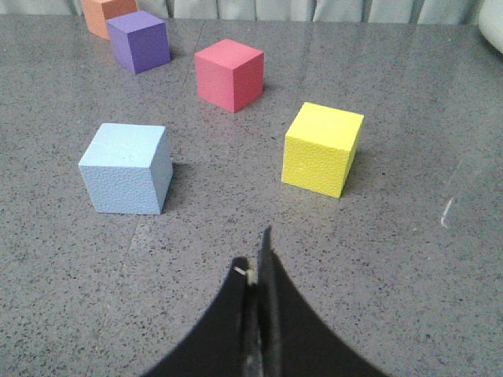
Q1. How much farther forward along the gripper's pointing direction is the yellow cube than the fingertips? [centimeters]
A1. 24

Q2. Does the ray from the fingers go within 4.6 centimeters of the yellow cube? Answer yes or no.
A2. No

